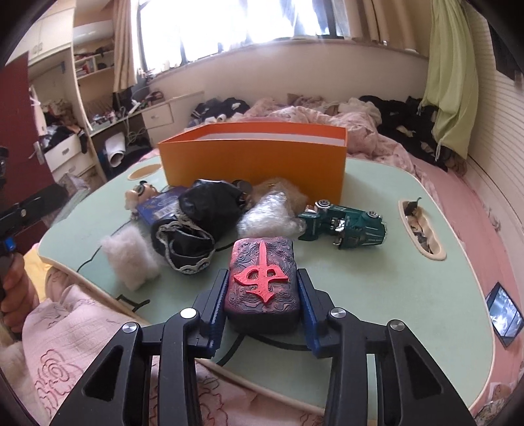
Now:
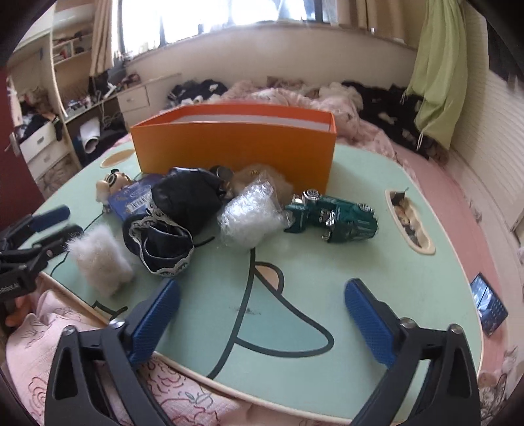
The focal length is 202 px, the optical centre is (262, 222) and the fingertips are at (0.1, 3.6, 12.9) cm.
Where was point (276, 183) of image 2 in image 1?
[291, 194]
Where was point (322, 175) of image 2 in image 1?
[336, 187]
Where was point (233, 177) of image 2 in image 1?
[252, 190]
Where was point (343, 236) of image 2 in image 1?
[353, 242]
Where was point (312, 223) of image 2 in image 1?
[325, 231]
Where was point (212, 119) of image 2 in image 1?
[234, 136]
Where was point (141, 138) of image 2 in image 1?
[168, 154]
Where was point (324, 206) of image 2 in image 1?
[335, 215]
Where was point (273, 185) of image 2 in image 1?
[287, 195]
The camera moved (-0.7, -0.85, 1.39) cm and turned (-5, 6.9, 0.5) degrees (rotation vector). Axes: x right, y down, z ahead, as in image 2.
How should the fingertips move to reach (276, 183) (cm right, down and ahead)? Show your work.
In image 1: (291, 194)
Lens distortion: small
With the camera's turn undone = (291, 194) rotated by (5, -6.9, -0.5) degrees = (266, 176)
Disparity in x = 266 − 276 = -10 px
Pixels from centre = 266 − 262 = 4 px
Depth = (focal length × move right − pixels from centre × move ahead) ÷ disparity = (202 × (-0.7) − 4 × 1.39) ÷ (-10) = (-141.4 − 5.56) ÷ (-10) = -146.96 ÷ (-10) = 14.7 cm
Right of the camera = (x − centre x) × depth ÷ focal length = (276 − 262) × 14.7 ÷ 202 = 1.0 cm
Down from the camera = (y − centre y) × depth ÷ focal length = (183 − 222) × 14.7 ÷ 202 = -2.8 cm
From the fingertips = (right, down, depth) − fingertips = (1.0, -2.8, 14.7) − (0.1, 3.6, 12.9) = (0.9, -6.4, 1.8) cm
Between the fingers? no
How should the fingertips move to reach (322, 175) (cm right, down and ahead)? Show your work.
In image 1: (336, 187)
Lens distortion: too large to triangulate
Depth by eye ≈ 17.2 cm
Right of the camera ≈ 5.4 cm
Down from the camera ≈ -4.2 cm
From the fingertips = (right, down, depth) − fingertips = (5.4, -4.2, 17.2) − (0.1, 3.6, 12.9) = (5.3, -7.8, 4.3) cm
Between the fingers? no
